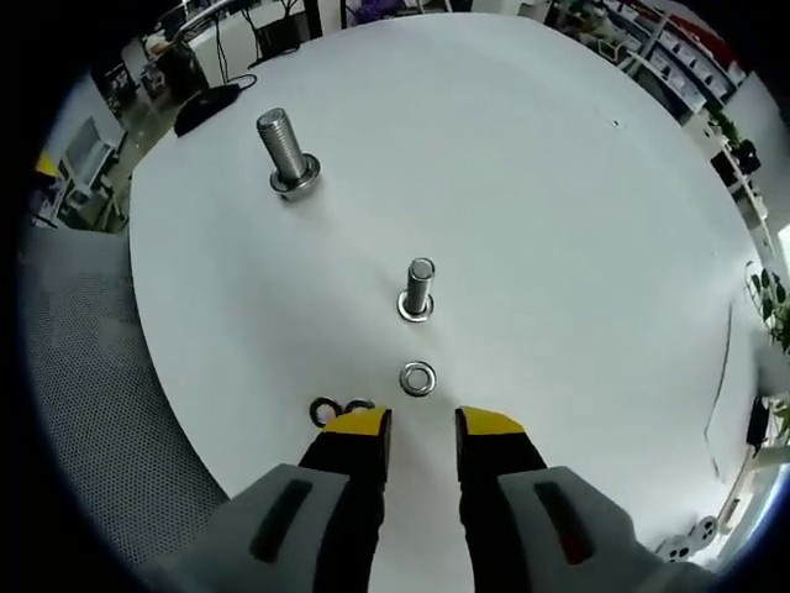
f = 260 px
Reading the scene left to right like a line of text, which comes first, the larger bolt at (298, 169) or the small washer at (417, 376)? the larger bolt
If you convert top-origin pixel y to y-up coordinates using y' = height - y, which has the larger y', the small washer at (417, 376) or the larger bolt at (298, 169)? the larger bolt
If the larger bolt at (298, 169) were shoved sideways into the small washer at (417, 376), which side of the larger bolt at (298, 169) would take the hit, right or left, as the camera sees it? right
